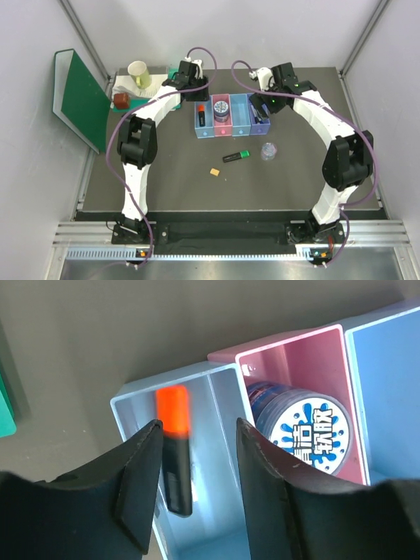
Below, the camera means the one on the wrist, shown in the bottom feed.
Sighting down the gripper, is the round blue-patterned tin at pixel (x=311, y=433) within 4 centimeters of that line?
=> No
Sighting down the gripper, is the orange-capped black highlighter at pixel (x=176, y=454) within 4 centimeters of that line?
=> No
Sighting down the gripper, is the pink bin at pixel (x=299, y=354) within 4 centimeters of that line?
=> No
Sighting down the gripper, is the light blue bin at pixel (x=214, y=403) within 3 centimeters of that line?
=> No
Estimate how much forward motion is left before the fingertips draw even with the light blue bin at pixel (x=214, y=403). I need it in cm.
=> 5.9 centimeters
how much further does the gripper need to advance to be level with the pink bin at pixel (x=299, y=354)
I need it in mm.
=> 83 millimeters
